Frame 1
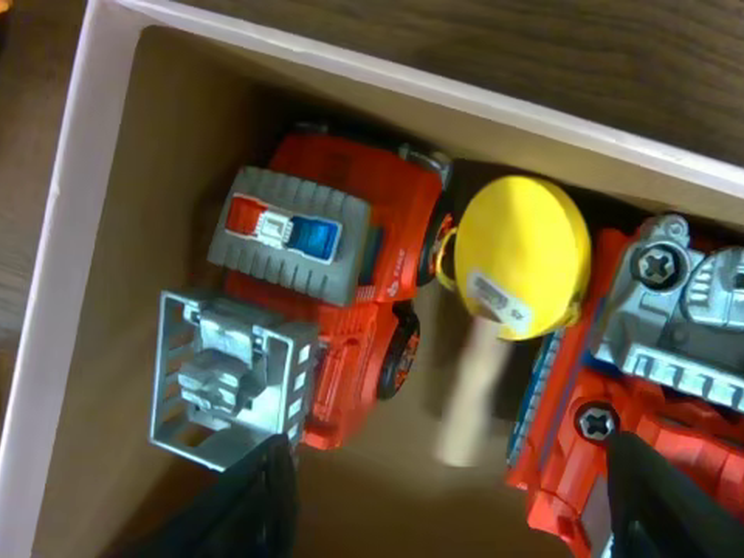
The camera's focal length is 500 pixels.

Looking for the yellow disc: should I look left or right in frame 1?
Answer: Right
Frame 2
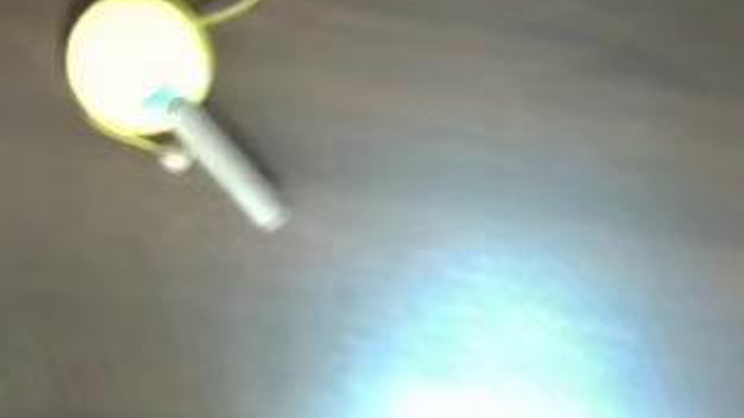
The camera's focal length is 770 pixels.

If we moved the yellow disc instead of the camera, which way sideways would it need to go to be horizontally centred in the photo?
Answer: Right
